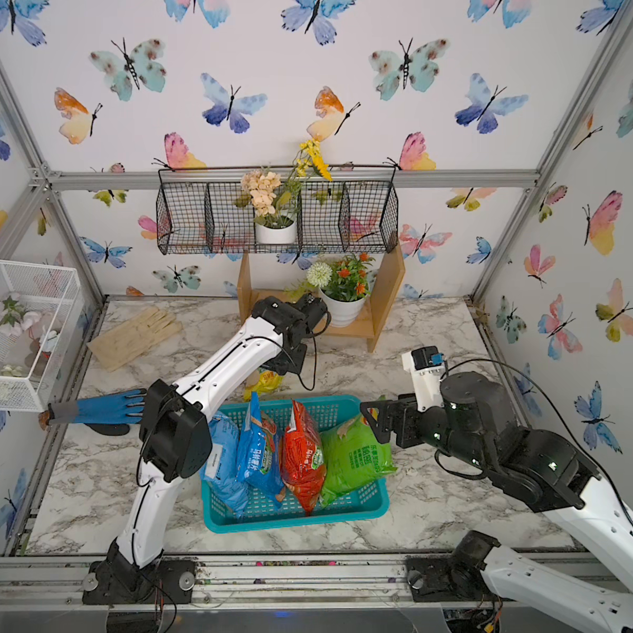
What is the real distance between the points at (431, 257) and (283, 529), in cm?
82.8
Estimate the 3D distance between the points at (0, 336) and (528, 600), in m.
0.986
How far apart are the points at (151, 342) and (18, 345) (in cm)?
40.1
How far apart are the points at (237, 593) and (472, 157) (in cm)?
106.5
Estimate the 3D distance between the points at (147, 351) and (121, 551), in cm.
55.9
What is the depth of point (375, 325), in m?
1.058
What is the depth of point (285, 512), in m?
0.836
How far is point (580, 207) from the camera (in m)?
0.850
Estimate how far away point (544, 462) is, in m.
0.442
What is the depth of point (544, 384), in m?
0.954
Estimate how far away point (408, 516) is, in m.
0.835
